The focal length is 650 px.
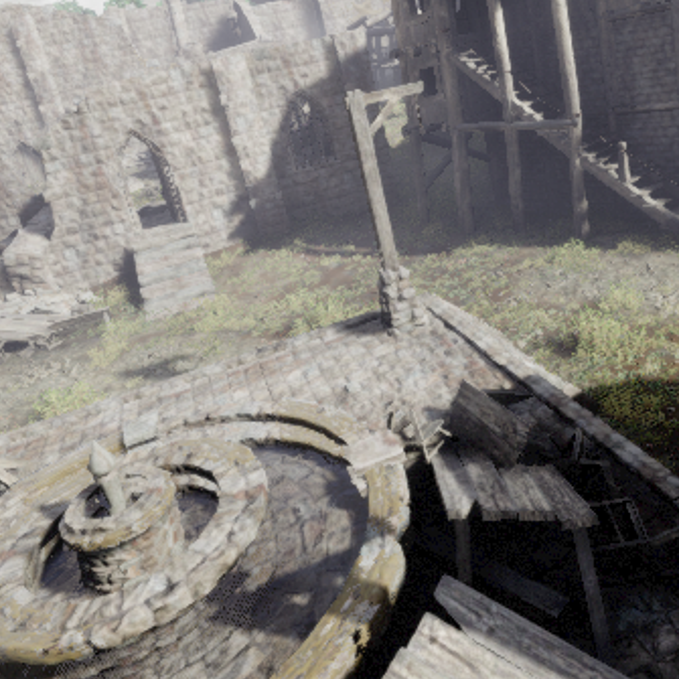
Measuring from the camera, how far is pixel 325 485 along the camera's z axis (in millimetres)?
8501

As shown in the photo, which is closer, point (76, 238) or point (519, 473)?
point (519, 473)

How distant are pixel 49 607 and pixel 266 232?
21533 mm

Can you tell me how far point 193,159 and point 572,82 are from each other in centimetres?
1508

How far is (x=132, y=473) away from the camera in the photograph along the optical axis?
8.03 m

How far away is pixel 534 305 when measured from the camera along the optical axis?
16.2 m

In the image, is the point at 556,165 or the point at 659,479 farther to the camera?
the point at 556,165

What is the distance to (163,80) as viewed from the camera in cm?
2456

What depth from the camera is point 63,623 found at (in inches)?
265

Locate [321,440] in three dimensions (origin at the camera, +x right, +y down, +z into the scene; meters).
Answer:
(-0.21, 1.34, 9.42)

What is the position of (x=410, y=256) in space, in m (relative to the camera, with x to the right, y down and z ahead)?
(2.62, -3.10, 23.15)

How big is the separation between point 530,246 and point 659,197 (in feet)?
14.4

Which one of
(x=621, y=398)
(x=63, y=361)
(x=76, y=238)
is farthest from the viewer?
(x=76, y=238)

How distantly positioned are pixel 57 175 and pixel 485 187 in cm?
1699

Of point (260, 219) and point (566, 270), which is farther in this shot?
point (260, 219)

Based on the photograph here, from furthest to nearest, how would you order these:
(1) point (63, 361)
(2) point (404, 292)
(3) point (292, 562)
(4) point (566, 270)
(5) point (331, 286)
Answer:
1. (5) point (331, 286)
2. (1) point (63, 361)
3. (4) point (566, 270)
4. (2) point (404, 292)
5. (3) point (292, 562)

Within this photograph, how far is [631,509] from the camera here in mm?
6726

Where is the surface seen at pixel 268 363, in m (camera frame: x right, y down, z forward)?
(-1.36, 0.39, 13.41)

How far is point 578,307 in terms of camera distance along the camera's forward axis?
15.5 meters

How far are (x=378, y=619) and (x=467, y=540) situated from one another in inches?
44.1

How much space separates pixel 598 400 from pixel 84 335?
1714cm

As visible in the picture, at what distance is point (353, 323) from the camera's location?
1398 centimetres

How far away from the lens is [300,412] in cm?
978
